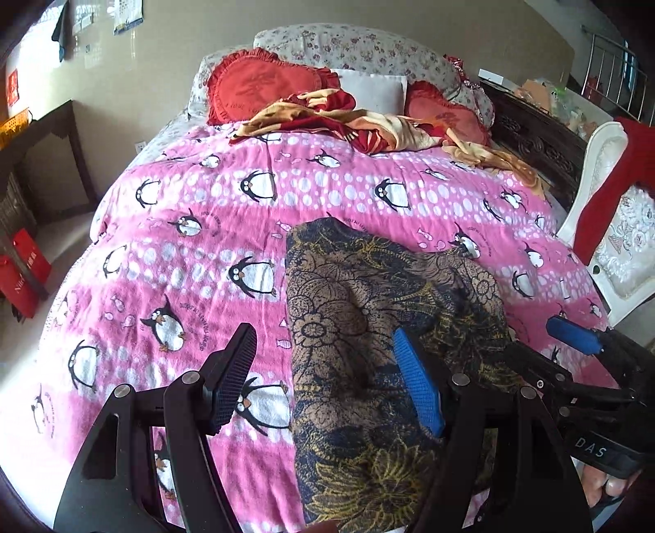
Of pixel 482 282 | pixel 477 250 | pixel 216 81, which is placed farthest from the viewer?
pixel 216 81

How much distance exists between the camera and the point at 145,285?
22.5 centimetres

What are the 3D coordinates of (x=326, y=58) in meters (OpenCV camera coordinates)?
(0.011, -0.770, 0.694)

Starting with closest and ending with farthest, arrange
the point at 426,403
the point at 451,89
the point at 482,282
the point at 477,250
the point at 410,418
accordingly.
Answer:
the point at 426,403 → the point at 410,418 → the point at 482,282 → the point at 477,250 → the point at 451,89

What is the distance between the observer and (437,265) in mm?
253

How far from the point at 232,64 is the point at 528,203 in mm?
1039

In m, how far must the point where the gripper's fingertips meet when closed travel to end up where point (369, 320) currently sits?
0.084

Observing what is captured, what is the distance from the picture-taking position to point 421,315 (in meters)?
0.208

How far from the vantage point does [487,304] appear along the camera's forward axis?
0.220 m

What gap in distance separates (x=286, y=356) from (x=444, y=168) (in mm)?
418

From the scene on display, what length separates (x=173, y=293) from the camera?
231 millimetres

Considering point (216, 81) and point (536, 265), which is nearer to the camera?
point (536, 265)

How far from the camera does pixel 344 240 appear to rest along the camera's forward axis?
0.832ft

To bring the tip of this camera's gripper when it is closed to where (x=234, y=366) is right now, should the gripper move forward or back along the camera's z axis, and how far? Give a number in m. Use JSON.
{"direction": "back", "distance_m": 0.042}

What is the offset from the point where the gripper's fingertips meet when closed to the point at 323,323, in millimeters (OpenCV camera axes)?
(0, 6, 53)

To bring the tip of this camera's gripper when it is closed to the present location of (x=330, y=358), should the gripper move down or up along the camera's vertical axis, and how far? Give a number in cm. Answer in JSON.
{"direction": "down", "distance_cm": 2.8}

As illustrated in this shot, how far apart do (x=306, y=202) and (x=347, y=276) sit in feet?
0.494

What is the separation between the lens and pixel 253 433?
0.168 metres

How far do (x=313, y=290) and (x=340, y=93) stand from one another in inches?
16.53

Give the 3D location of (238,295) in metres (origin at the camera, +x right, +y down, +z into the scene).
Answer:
(-0.088, 0.028, 0.249)

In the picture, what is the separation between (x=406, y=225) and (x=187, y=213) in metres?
0.302

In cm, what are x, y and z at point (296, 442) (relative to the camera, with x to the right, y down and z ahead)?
(-1.9, 11.9, 14.2)

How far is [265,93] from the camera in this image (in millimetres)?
624

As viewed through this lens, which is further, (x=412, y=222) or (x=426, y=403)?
(x=412, y=222)

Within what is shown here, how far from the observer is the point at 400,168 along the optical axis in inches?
14.81

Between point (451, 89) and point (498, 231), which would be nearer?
point (498, 231)

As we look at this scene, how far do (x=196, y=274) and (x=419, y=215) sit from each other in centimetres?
30.2
